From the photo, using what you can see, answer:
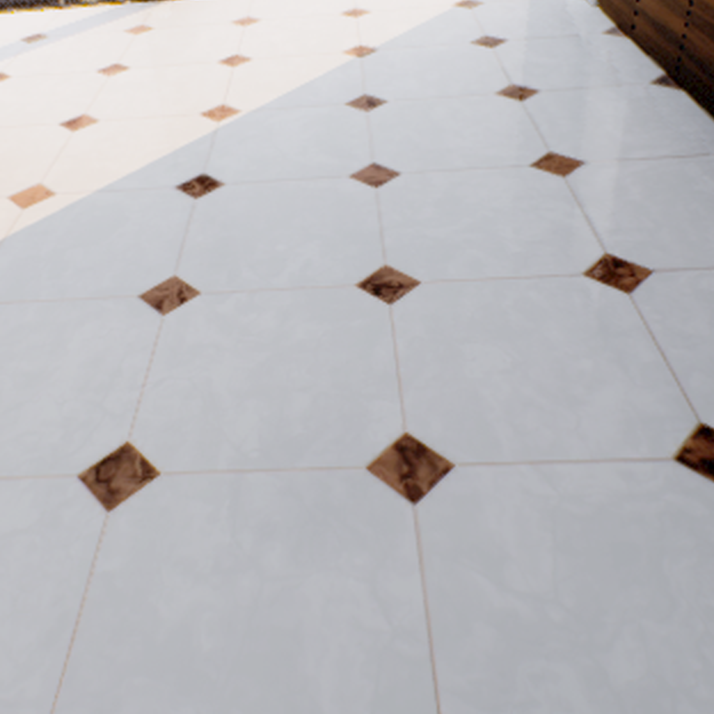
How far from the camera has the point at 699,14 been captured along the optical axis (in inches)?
127

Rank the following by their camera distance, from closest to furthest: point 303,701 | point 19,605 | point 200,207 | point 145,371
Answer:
1. point 303,701
2. point 19,605
3. point 145,371
4. point 200,207

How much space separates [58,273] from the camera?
8.52ft

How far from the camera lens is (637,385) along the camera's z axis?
6.96ft

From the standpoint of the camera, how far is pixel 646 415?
205cm

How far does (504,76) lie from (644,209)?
1363 mm

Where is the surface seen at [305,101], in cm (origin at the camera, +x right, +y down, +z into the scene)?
(-27, -133, 362)

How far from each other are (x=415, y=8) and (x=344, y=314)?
10.5ft

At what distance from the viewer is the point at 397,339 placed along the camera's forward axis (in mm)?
2282

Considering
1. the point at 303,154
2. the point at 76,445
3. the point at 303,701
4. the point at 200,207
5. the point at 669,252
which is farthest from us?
the point at 303,154

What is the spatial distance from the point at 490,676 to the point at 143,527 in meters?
0.84

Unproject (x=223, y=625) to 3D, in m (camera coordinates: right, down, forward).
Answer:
(-0.29, 0.55, 1.66)

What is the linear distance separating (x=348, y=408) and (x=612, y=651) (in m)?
0.82

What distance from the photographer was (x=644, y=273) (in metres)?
2.48

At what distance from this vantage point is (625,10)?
399 centimetres

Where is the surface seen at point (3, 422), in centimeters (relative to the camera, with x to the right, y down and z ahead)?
(-102, 18, 208)

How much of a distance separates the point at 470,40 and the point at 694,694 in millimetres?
3593

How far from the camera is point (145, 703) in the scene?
60.8 inches

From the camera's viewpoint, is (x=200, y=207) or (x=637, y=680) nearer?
(x=637, y=680)

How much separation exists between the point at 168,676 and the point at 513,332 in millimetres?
1321

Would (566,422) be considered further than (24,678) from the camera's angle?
Yes

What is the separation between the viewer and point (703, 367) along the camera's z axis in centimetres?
216

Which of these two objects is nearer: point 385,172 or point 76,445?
point 76,445
